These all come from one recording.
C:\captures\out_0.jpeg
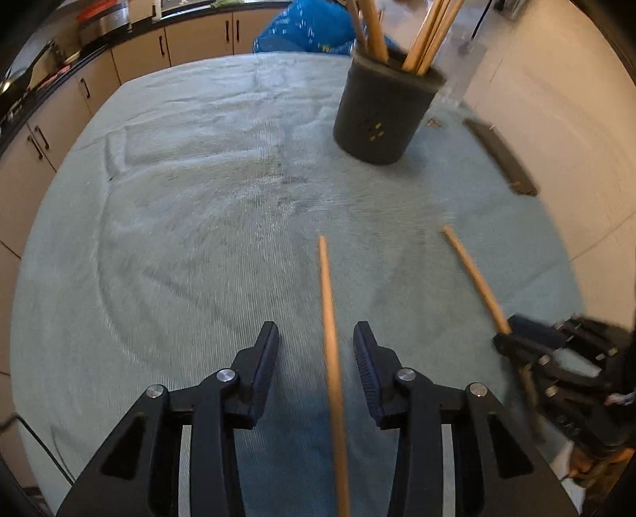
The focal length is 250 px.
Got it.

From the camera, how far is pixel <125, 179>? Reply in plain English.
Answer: It's 16.8 cm away.
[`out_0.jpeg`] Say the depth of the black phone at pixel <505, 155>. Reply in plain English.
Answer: Close to 27.5 cm.
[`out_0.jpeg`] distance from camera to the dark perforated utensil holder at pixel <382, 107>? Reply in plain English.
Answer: Its depth is about 15.7 cm.
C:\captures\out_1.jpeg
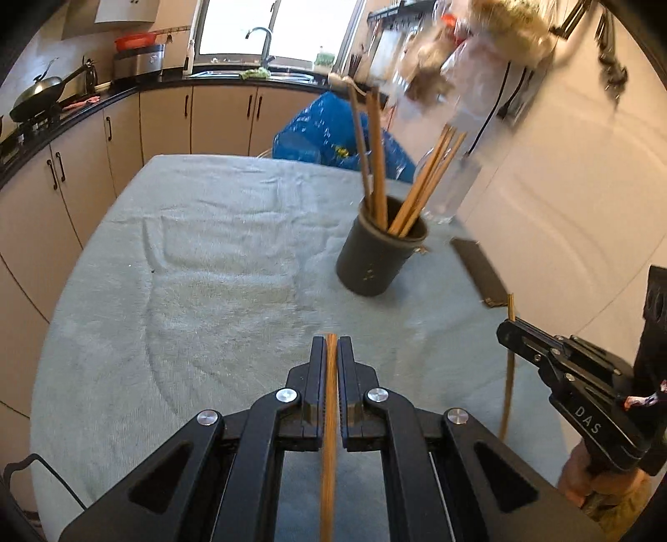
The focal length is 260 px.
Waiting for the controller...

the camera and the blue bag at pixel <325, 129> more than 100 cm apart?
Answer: no
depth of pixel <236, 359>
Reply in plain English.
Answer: 22.0 cm or so.
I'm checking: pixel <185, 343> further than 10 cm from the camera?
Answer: yes
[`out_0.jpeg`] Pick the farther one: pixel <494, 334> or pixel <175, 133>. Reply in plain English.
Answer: Pixel <175, 133>.
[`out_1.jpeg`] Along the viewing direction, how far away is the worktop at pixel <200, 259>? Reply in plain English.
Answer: Depth: 28.2 cm.
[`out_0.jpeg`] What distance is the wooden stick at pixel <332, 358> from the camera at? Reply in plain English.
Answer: That's 13.4 cm.
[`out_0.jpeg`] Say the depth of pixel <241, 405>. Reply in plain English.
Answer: 6.8 cm, roughly.
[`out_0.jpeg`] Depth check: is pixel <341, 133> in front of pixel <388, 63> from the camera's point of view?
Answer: no
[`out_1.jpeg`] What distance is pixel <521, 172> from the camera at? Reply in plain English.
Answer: Around 46.5 cm.
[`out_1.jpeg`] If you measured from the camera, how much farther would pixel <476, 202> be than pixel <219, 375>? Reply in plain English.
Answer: 42.8 cm behind.
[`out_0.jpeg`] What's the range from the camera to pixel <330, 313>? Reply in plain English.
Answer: Around 14.6 cm.
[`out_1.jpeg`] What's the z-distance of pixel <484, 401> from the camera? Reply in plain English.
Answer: The camera is 25.1 cm from pixel <484, 401>.
